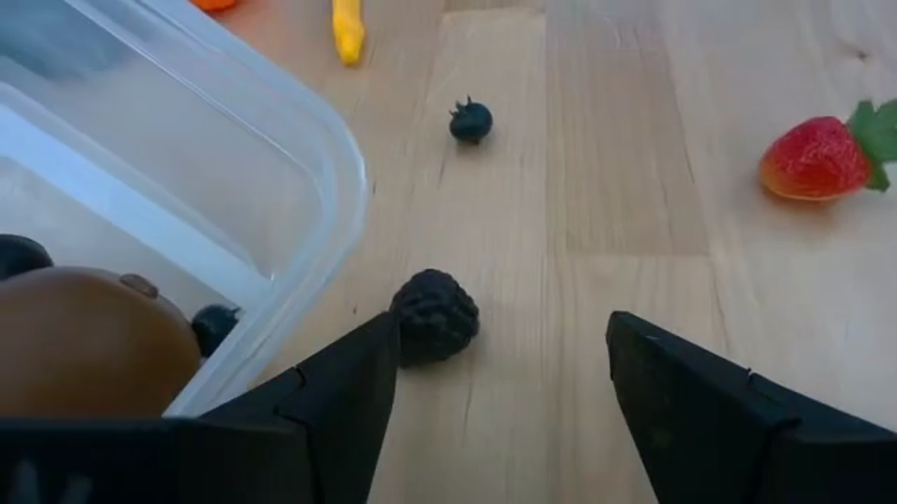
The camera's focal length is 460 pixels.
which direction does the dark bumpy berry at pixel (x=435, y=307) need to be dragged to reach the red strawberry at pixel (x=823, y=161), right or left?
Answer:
right
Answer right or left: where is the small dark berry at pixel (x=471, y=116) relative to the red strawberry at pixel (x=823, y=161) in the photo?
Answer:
left
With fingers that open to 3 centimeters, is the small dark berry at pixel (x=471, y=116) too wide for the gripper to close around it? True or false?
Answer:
false
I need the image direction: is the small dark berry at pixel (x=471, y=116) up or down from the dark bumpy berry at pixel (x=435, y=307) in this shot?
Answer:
up
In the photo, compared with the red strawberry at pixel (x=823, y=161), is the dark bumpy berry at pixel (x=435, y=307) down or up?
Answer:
down
